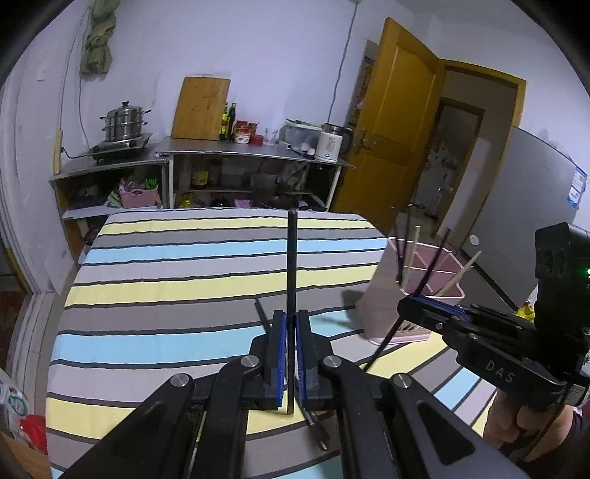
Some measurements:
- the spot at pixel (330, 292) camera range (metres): 0.4
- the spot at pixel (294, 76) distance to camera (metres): 1.2
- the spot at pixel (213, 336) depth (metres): 0.3
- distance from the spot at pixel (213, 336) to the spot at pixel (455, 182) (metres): 3.2
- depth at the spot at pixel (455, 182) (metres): 2.3
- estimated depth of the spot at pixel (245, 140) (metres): 1.3
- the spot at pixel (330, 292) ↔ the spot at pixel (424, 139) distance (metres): 2.0
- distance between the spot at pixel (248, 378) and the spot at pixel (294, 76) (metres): 1.8
